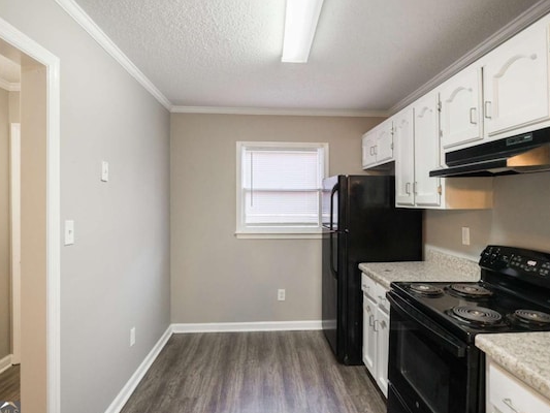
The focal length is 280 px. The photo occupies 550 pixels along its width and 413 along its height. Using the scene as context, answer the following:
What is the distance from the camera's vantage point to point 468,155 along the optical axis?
1473 mm

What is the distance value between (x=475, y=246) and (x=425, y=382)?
108 cm

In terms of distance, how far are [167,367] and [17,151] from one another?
225 centimetres

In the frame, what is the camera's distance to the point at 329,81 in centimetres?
239

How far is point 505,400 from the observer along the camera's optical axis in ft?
3.16

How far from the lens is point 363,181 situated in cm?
243

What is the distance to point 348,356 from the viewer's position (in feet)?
8.16

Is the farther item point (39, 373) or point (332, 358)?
point (332, 358)

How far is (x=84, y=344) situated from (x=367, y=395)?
6.38 feet

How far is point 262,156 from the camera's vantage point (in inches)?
128

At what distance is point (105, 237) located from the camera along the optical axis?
185 centimetres

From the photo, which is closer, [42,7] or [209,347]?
[42,7]

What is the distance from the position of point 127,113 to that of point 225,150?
1.18 metres

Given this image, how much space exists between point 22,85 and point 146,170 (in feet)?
3.88

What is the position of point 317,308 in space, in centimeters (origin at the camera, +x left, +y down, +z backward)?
(-49, 117, -326)

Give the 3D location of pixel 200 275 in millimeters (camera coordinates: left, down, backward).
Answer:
(825, 766, -3211)

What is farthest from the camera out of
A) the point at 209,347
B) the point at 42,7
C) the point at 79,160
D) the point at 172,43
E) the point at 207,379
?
the point at 209,347

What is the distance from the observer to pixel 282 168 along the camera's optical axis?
3263 millimetres

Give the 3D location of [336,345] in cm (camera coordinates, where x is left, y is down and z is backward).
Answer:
(-56, 124, -253)

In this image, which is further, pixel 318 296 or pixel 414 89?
pixel 318 296

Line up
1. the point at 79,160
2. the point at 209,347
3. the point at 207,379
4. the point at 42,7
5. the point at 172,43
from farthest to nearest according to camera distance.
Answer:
the point at 209,347 → the point at 207,379 → the point at 172,43 → the point at 79,160 → the point at 42,7

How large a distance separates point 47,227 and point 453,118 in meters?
2.25

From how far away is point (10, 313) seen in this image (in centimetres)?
250
